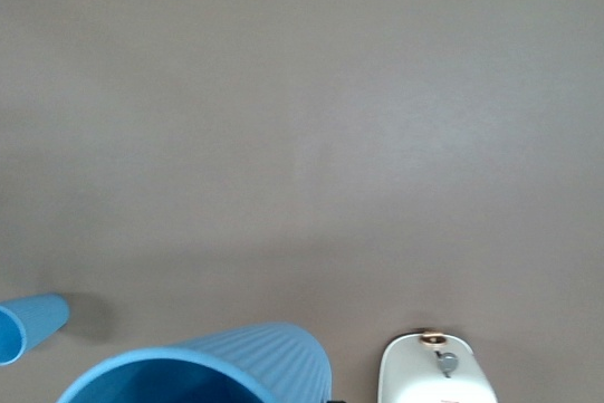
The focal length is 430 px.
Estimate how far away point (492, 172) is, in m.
0.597
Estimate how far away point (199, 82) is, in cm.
58.6
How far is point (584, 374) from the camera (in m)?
0.653
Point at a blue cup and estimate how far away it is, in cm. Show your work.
Pixel: (20, 320)
Opposite edges: (23, 298), (31, 348)
Span in the image = sqrt((31 - 23)**2 + (348 - 298)**2) = 51 px
Real span ~ 7.0 cm
Distance from the camera = focal length * real span / span in the image = 430 * 7.0 / 51 = 59.0 cm
